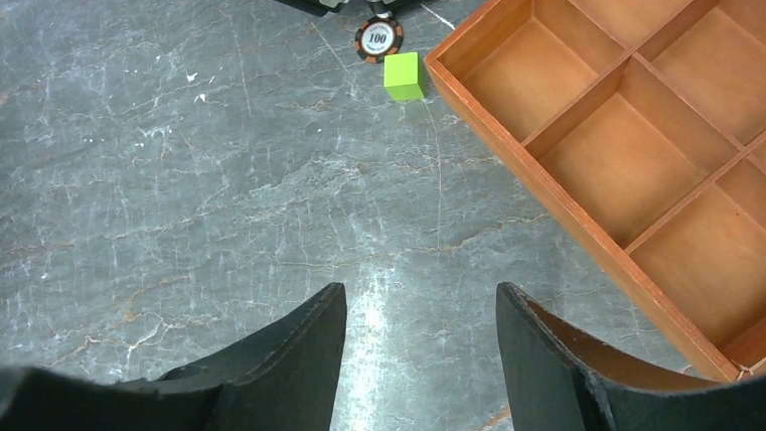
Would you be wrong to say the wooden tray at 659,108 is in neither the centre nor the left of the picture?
no
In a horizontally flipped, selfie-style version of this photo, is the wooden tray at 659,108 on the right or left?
left
